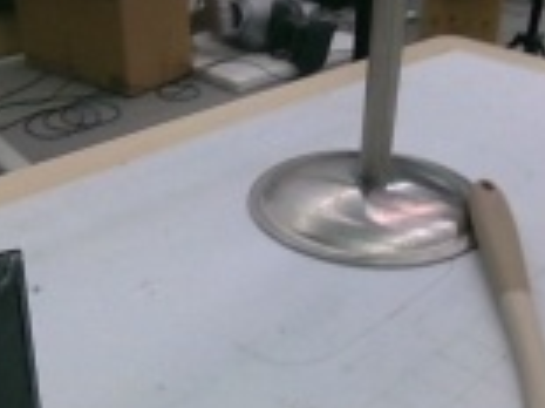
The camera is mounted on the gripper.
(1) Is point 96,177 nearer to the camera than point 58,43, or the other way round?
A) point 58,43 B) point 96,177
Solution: B) point 96,177
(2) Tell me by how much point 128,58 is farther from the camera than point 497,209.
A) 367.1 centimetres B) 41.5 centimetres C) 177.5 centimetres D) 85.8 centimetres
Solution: C) 177.5 centimetres
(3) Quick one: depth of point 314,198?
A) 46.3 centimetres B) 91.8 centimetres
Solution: A) 46.3 centimetres
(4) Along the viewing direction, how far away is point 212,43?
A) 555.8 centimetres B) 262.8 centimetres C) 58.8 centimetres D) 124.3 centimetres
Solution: B) 262.8 centimetres
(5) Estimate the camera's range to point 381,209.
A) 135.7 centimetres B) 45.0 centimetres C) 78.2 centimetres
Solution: B) 45.0 centimetres
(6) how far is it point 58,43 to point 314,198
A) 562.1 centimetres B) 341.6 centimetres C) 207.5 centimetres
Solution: C) 207.5 centimetres
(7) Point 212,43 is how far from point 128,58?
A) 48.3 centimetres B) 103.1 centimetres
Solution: A) 48.3 centimetres
